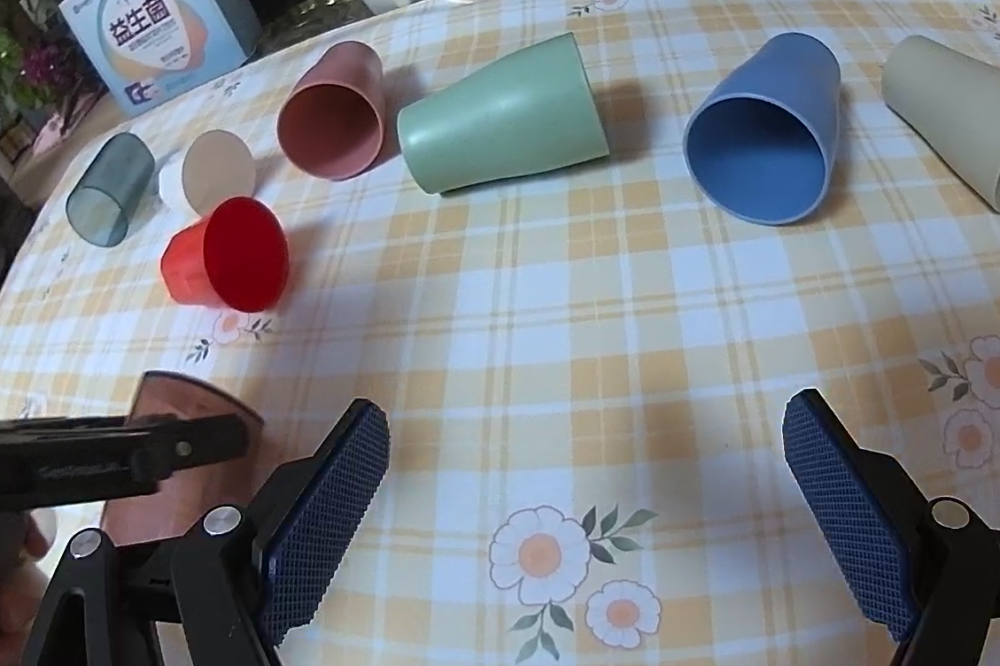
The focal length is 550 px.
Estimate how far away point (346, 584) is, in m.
0.179
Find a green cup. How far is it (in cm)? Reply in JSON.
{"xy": [523, 115], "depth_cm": 26.2}
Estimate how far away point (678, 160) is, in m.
0.295
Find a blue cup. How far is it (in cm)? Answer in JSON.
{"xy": [759, 147], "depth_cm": 27.7}
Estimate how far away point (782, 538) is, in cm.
17.0
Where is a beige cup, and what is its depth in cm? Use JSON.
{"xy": [996, 131], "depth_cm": 20.7}
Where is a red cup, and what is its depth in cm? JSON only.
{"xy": [228, 259], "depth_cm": 25.0}
